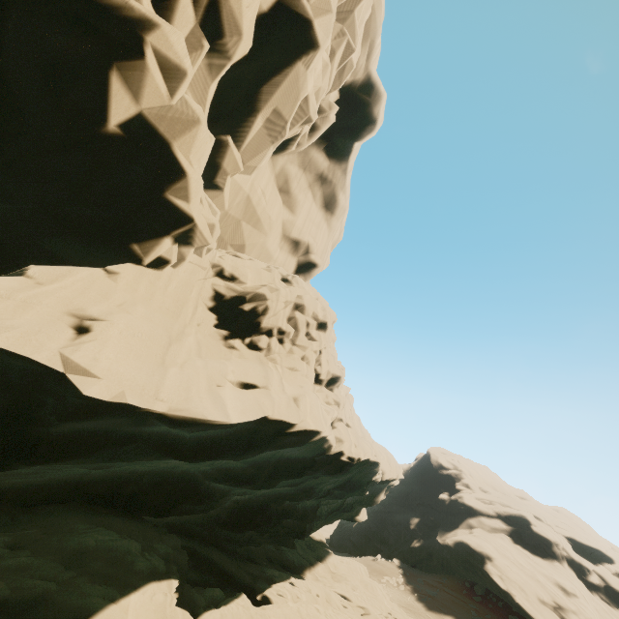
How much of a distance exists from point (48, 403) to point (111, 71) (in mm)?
7970

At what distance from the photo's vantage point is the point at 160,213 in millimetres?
9750

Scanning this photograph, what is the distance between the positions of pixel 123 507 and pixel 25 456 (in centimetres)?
1029

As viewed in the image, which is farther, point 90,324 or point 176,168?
point 176,168

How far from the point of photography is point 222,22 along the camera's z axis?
32.4 ft

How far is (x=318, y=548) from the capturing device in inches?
1054

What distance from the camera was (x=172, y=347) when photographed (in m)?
7.88

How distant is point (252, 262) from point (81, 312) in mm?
10605

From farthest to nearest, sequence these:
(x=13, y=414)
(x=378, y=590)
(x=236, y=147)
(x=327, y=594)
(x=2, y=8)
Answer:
1. (x=378, y=590)
2. (x=327, y=594)
3. (x=236, y=147)
4. (x=2, y=8)
5. (x=13, y=414)

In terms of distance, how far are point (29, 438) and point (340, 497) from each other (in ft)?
58.2

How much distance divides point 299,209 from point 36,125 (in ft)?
57.8

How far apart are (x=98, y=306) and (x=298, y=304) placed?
8138 mm

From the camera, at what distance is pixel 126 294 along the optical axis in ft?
28.0

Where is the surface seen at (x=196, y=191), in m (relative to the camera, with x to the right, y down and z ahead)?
(-3.70, -3.89, 10.17)

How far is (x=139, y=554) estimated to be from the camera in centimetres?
985

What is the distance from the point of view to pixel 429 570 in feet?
149

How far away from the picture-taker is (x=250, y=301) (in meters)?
12.7

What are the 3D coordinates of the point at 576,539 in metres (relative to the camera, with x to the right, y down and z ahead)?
(38.72, 33.26, 44.81)

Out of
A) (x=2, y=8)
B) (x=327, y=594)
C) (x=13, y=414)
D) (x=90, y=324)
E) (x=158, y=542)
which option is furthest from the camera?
(x=327, y=594)

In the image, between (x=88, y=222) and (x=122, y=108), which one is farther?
(x=88, y=222)

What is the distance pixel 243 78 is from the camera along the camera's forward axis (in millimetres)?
12695

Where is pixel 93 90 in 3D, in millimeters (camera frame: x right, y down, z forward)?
(-5476, -5549, 7840)

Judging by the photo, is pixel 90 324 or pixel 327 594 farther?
pixel 327 594
